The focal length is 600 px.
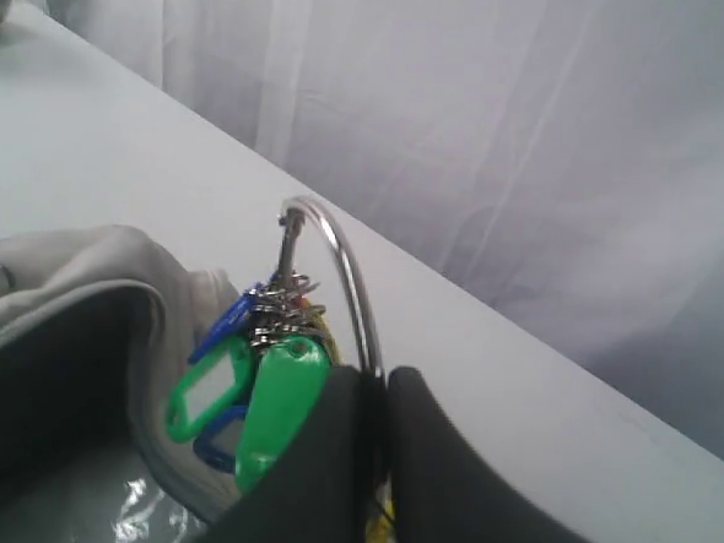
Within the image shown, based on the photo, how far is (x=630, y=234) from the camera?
63.3 centimetres

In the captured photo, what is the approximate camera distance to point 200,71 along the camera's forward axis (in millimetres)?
899

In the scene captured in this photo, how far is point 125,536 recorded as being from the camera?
1.116 ft

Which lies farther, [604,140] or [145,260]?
[604,140]

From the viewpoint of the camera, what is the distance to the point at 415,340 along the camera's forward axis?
618 mm

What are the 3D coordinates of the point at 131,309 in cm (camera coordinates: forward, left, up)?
(32.0, 12.1, -2.0)

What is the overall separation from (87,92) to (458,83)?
490 millimetres

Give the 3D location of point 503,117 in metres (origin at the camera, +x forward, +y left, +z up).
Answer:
(0.650, -0.153, 0.167)

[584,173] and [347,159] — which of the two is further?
[347,159]

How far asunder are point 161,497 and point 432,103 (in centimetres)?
50.7

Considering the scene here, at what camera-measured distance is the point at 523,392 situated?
23.82 inches

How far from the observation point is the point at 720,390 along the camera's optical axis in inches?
25.91

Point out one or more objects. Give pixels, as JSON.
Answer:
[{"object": "large metal ring", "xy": [342, 269]}, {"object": "key tags", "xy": [263, 390]}]

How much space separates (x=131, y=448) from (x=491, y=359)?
0.373m

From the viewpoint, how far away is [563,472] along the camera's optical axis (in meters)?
0.547

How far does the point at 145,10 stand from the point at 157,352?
76.0 centimetres

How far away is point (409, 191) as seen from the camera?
2.532 feet

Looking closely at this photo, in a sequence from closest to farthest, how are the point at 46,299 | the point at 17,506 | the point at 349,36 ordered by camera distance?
1. the point at 46,299
2. the point at 17,506
3. the point at 349,36
